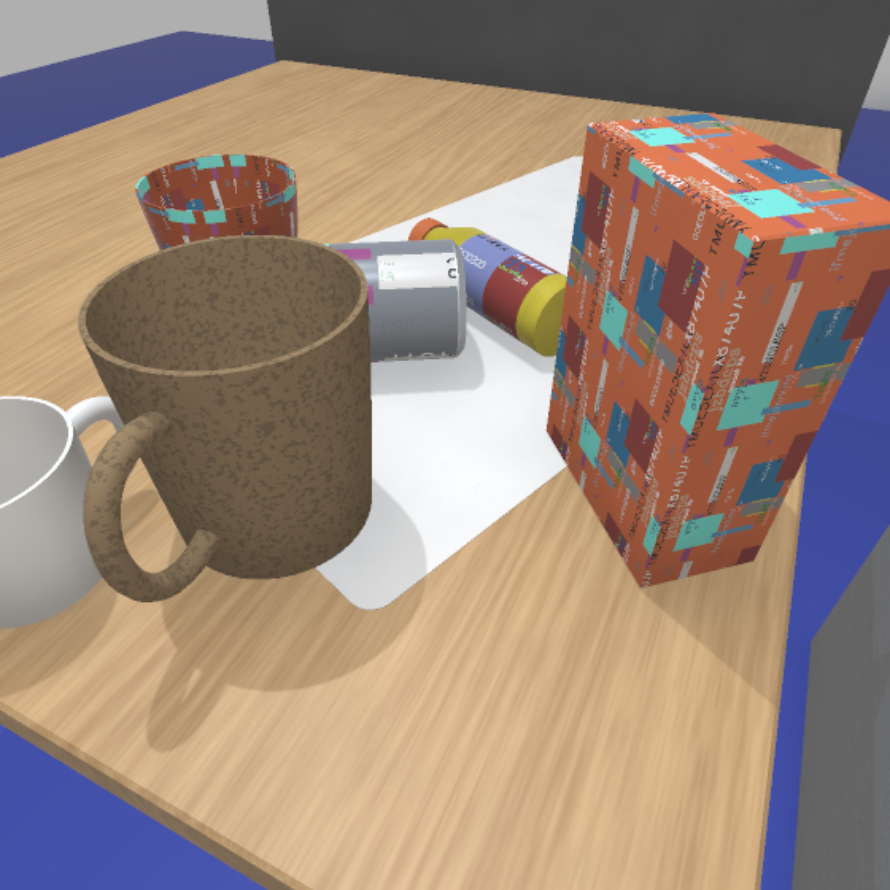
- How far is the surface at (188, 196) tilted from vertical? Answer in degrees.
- 6 deg
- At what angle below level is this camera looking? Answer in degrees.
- 42 deg
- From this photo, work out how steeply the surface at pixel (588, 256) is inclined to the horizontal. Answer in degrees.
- 90 deg
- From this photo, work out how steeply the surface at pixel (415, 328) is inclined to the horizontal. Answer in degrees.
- 86 deg
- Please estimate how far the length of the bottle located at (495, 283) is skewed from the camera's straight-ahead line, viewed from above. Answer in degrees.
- 37 deg
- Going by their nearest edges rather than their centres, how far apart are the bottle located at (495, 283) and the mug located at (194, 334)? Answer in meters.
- 0.122 m
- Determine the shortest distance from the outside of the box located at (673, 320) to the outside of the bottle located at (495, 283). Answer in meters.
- 0.056 m
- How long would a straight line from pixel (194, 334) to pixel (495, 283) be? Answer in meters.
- 0.178 m
